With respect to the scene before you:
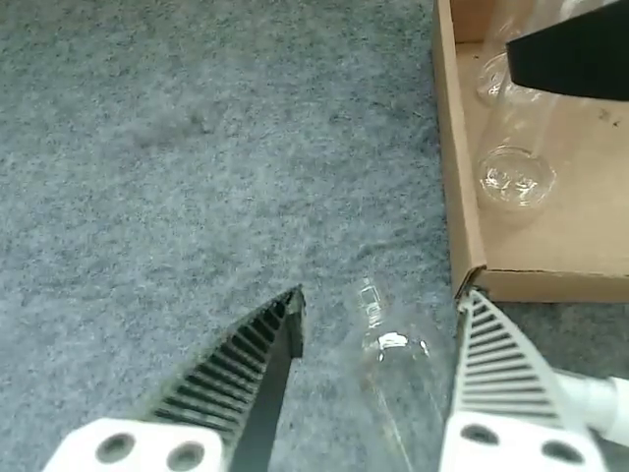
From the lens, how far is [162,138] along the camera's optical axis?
248mm

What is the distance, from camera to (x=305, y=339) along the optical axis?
0.192 m

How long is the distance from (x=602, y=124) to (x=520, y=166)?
0.155 ft

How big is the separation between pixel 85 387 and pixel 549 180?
230 millimetres

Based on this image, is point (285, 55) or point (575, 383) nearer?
point (575, 383)

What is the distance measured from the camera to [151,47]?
0.280 metres

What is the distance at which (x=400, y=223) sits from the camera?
0.208 metres

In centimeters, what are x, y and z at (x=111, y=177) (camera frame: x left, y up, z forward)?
(11.0, 3.2, 24.2)

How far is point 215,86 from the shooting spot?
0.851 feet

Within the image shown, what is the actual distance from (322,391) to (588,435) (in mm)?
121

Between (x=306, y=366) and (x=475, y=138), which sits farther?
(x=475, y=138)

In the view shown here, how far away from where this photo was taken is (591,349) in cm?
17.6

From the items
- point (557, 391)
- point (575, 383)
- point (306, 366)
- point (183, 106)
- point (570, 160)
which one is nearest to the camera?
point (557, 391)

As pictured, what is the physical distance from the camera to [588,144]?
8.34 inches

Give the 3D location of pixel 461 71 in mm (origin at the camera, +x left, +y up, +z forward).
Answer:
(-79, 88, 239)

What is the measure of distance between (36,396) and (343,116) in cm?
19.8

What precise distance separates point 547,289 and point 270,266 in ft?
0.379

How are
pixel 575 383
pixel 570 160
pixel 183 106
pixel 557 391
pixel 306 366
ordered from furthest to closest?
pixel 183 106, pixel 570 160, pixel 306 366, pixel 575 383, pixel 557 391

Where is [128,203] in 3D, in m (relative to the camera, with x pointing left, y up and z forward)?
(0.097, 0.017, 0.234)

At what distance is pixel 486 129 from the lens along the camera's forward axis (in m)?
0.222

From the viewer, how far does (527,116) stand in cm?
22.2

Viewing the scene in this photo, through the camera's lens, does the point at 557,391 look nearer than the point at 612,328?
Yes

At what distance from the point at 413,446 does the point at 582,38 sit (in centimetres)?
14.5
